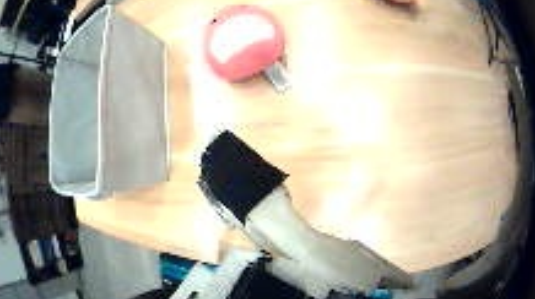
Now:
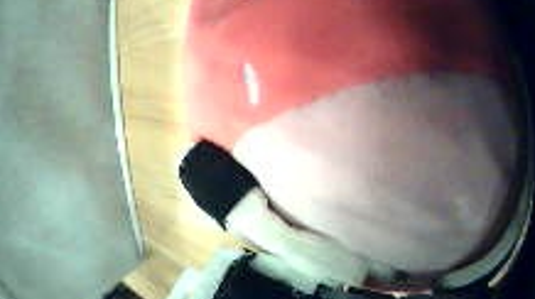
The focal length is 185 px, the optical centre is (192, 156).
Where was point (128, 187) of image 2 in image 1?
[166, 122]
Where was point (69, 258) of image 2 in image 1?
[137, 139]
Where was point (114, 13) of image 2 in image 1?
[164, 52]
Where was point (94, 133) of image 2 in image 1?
[157, 91]
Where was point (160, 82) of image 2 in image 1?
[186, 72]
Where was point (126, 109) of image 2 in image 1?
[169, 86]
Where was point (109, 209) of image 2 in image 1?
[158, 127]
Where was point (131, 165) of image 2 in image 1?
[169, 111]
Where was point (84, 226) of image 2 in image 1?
[147, 127]
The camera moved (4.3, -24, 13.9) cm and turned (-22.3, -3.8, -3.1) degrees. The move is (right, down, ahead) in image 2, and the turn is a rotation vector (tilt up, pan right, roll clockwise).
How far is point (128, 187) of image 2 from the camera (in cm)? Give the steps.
In image 1: (166, 122)
Lens distortion: small
With the camera's turn undone = (166, 122) rotated by (22.3, 3.8, 3.1) degrees = (180, 36)
Shift in y = 36 − 187 = -151 px
Pixels from centre = 36 − 156 = -120 px
Depth = (focal length × move down − pixels from centre × move ahead) ÷ shift = (185 × (-24) − (-120) × 13.9) ÷ (-151) = (-4440 − (-1668)) ÷ (-151) = -2772 ÷ (-151) = 18.4 cm
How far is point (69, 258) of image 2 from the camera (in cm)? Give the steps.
In image 1: (137, 139)
Lens distortion: too large to triangulate
Depth by eye ≈ 13.5 cm
